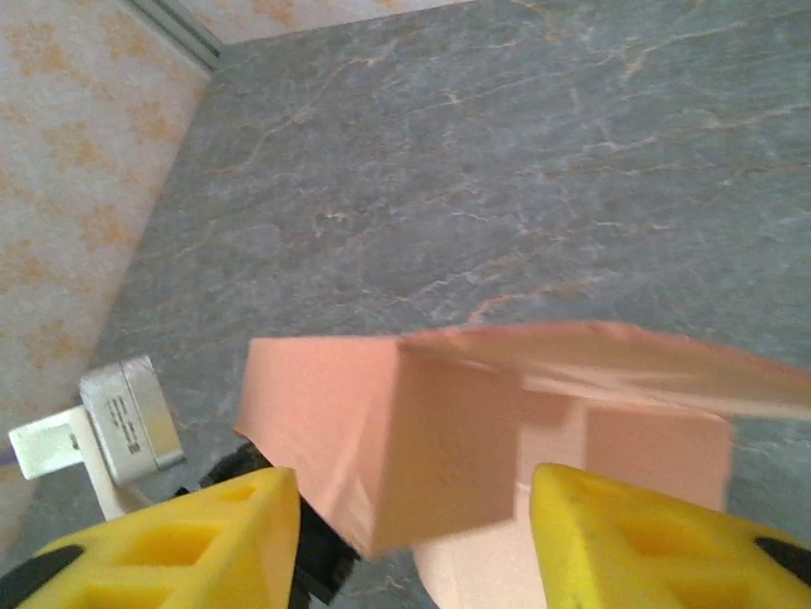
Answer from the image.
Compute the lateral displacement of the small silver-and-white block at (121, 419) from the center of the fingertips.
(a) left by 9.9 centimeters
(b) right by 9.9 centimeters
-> (a) left by 9.9 centimeters
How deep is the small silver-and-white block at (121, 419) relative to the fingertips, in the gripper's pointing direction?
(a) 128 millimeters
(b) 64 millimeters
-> (b) 64 millimeters
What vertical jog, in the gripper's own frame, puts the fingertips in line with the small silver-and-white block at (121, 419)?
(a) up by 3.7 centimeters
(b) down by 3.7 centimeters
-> (b) down by 3.7 centimeters
